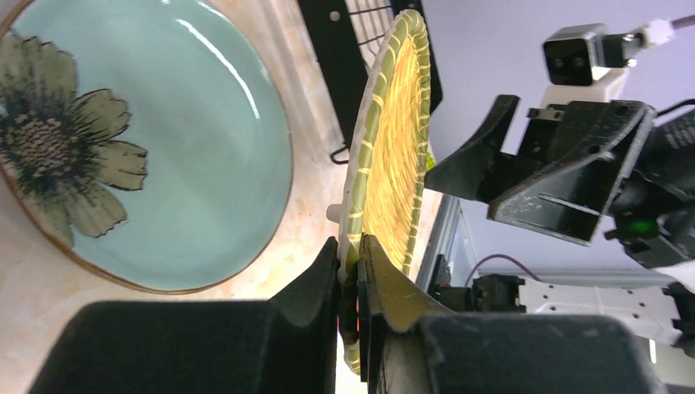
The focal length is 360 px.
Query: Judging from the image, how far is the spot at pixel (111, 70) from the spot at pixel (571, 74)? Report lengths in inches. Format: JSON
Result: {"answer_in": 13.2}
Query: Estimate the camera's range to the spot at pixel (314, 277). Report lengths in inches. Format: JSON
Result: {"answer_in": 3.9}
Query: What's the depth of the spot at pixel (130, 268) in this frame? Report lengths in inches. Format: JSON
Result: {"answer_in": 7.7}
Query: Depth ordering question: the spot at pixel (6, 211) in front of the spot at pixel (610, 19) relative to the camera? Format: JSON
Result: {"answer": true}
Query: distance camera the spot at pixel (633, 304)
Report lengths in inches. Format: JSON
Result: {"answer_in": 19.6}
